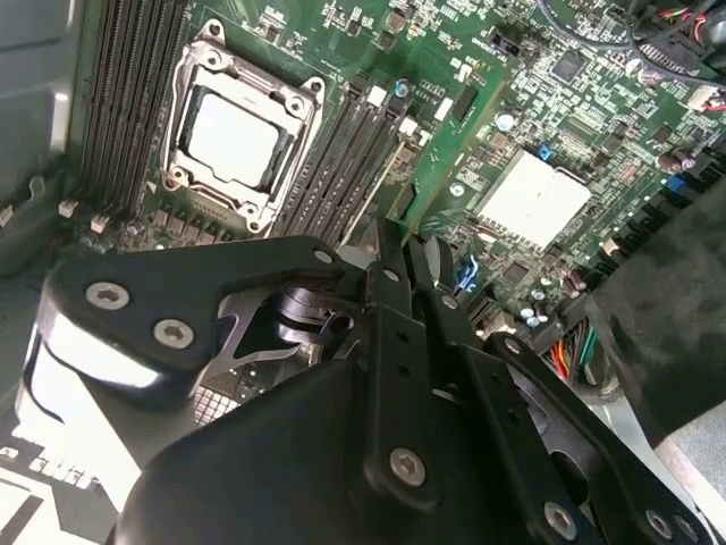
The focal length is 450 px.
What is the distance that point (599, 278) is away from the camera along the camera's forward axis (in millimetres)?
266

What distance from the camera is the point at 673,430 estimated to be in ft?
0.572

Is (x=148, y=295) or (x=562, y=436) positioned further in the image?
(x=562, y=436)

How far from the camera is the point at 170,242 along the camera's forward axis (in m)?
0.295

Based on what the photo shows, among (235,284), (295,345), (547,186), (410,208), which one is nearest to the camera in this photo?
(235,284)

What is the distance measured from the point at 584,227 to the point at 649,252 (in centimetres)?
4.0

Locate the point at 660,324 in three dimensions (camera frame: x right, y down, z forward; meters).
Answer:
(0.134, 0.025, 0.199)

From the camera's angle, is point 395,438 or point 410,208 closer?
point 395,438

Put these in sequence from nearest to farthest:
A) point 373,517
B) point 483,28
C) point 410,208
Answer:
point 373,517
point 410,208
point 483,28

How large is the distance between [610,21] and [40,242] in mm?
342

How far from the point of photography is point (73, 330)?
0.223ft

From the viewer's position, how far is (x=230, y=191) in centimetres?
26.2

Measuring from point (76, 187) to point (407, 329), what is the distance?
26.8 centimetres

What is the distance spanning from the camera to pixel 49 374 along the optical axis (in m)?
0.074

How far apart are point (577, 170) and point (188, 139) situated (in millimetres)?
213

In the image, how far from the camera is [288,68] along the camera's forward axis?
22.7cm

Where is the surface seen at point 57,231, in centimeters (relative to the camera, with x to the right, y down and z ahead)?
(-20.1, -2.5, 29.4)

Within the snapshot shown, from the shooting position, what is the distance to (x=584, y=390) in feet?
0.784

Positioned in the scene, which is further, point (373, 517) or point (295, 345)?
point (295, 345)

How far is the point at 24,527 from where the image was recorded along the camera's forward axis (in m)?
1.262

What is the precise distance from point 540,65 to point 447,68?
44 mm

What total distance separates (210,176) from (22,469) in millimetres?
177

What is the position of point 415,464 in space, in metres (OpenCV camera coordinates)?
(0.008, 0.029, 0.066)
